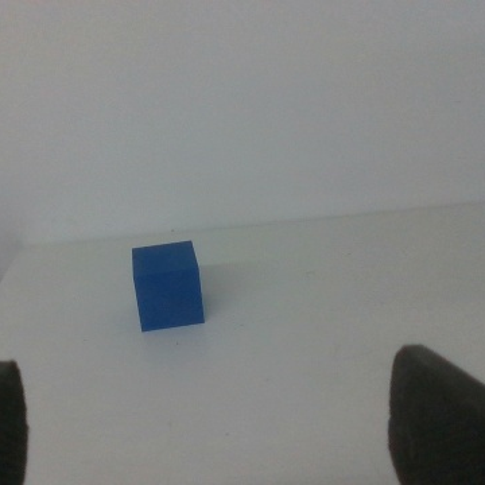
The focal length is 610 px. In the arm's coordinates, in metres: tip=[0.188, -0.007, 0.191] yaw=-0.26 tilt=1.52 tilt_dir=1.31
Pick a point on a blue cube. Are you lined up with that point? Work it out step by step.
Blue cube: at (166, 262)
Where the gripper would land if lowered straight down: below the picture
Gap right in the picture ≈ -0.032 m
Gap up in the picture ≈ 0.343 m
Picture right, in the arm's axes = (cos(yaw), sin(yaw)) = (cos(-0.26), sin(-0.26)) = (0.966, -0.257)
Picture up, in the arm's axes = (-sin(yaw), cos(yaw)) = (0.257, 0.966)
Move = gap right × picture right + gap up × picture up = -0.032 × (0.966, -0.257) + 0.343 × (0.257, 0.966) = (0.057, 0.340) m
Target = tip + move = (0.188, -0.007) + (0.057, 0.340) = (0.245, 0.333) m
Length of the move = √(0.057² + 0.340²) = 0.345 m
Lined up (within 0.02 m)? 0.345 ≥ 0.02, so no
